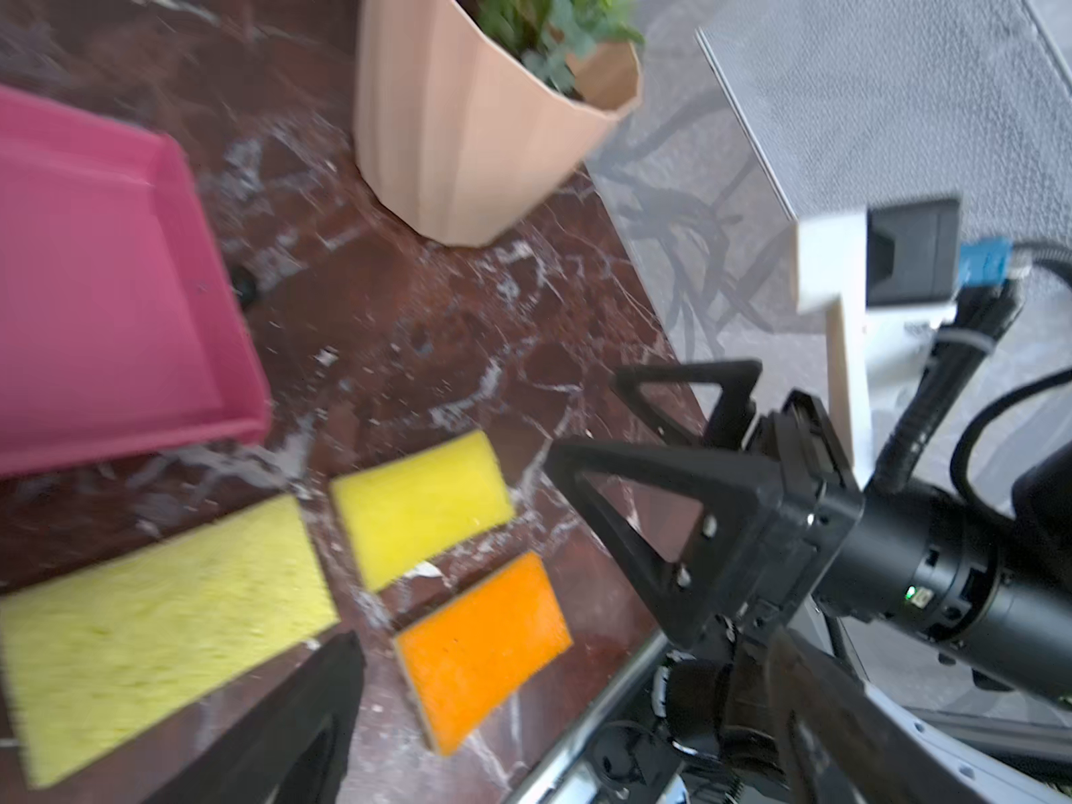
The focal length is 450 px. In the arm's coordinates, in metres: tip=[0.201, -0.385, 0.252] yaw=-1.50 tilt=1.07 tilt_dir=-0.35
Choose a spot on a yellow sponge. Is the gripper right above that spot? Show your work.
Yellow sponge: pixel (119, 640)
Where the gripper would land: (321, 646)
Error right in the picture ~ -0.092 m
Error up in the picture ~ 0.004 m
Picture right, in the arm's axes = (cos(yaw), sin(yaw)) = (cos(-1.50), sin(-1.50)) = (0.071, -0.997)
Picture up, in the arm's axes = (-sin(yaw), cos(yaw)) = (0.997, 0.071)
Move = error right * picture right + error up * picture up = -0.092 * (0.071, -0.997) + 0.004 * (0.997, 0.071) = (-0.003, 0.092) m
Goal = tip + move = (0.201, -0.385) + (-0.003, 0.092) = (0.198, -0.293) m
Distance to move = sqrt((-0.003)**2 + 0.092**2) = 0.092 m
Lined up (within 0.02 m)? 0.092 >= 0.02, so no
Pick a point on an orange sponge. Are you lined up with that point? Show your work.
Orange sponge: pixel (477, 648)
Where the gripper would land: (321, 646)
Error right in the picture ~ 0.092 m
Error up in the picture ~ -0.003 m
Picture right, in the arm's axes = (cos(yaw), sin(yaw)) = (cos(-1.50), sin(-1.50)) = (0.071, -0.997)
Picture up, in the arm's axes = (-sin(yaw), cos(yaw)) = (0.997, 0.071)
Move = error right * picture right + error up * picture up = 0.092 * (0.071, -0.997) + (-0.003) * (0.997, 0.071) = (0.004, -0.092) m
Goal = tip + move = (0.201, -0.385) + (0.004, -0.092) = (0.205, -0.477) m
Distance to move = sqrt(0.004**2 + (-0.092)**2) = 0.092 m
Lined up (within 0.02 m)? 0.092 >= 0.02, so no
